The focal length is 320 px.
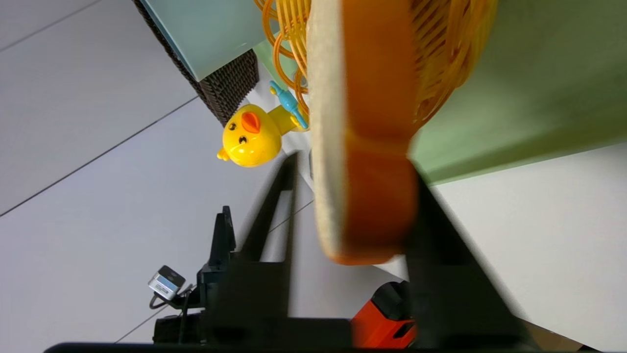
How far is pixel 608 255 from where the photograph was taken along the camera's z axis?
14.7 centimetres

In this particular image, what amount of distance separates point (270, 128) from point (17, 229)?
0.812m

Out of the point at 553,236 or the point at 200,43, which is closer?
the point at 553,236

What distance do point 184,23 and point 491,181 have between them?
0.668 ft

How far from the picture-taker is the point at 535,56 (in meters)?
0.121

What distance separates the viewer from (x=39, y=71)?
0.469 m

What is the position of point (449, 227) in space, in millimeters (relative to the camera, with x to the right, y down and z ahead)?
(36, 13, 85)

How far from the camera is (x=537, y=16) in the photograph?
0.113 m

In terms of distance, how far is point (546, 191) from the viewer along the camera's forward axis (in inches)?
6.16

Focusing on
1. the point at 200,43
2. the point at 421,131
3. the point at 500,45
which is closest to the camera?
the point at 500,45

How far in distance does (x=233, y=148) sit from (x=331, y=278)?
64.2cm

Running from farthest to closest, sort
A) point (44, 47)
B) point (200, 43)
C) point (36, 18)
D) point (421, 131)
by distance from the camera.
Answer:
point (44, 47) > point (36, 18) > point (421, 131) > point (200, 43)

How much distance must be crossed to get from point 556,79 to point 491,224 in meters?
0.122

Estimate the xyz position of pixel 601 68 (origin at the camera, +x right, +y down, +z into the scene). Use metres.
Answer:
(0.095, -0.037, 0.105)

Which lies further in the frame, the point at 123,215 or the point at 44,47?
the point at 123,215

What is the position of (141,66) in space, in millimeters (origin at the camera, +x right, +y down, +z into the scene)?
(-334, -213, 602)

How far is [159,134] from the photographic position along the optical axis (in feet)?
2.649

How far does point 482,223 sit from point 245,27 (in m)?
0.209

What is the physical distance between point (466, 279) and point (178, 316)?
465mm

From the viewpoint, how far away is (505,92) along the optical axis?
0.466 ft

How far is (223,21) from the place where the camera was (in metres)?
0.194

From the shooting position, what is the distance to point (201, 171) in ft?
2.676
